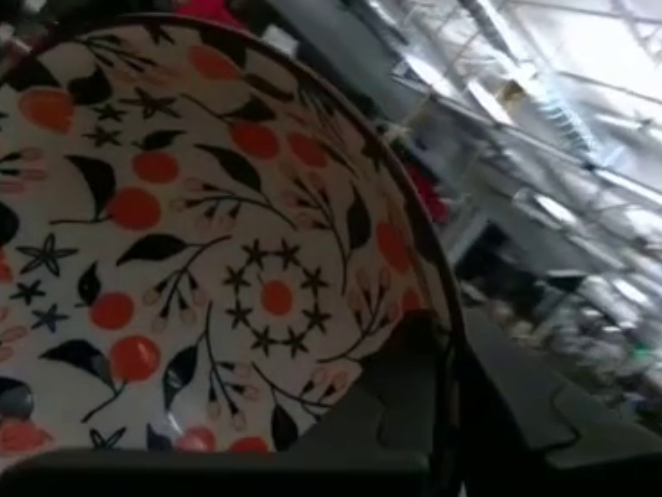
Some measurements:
**Checking: how far is point (148, 384) from point (196, 13) (millimeters)?**
About 2303 millimetres.

**Checking: how far is point (479, 338) from point (478, 212) (millimeters)?**
About 5358 millimetres.

**Checking: how far is point (347, 198) from point (357, 424) (millimeters)?**
About 72 millimetres.

